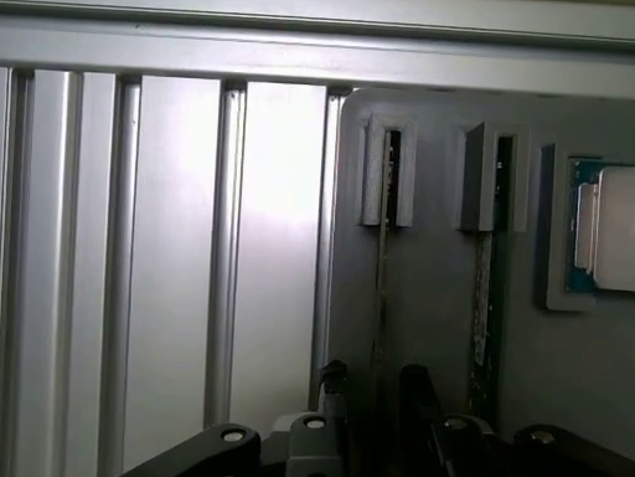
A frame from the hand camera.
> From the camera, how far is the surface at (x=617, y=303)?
~17.1 cm
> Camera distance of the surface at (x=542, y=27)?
~17.9 cm
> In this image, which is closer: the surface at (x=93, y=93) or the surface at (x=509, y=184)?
the surface at (x=509, y=184)
